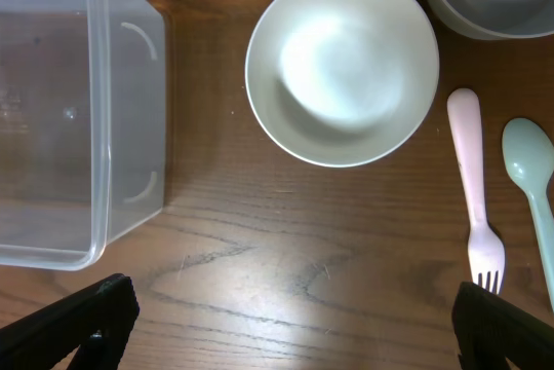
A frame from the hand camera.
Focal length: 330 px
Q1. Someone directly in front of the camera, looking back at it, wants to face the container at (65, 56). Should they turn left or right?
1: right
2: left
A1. 1

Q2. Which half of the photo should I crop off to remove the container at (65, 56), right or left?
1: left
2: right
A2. 1

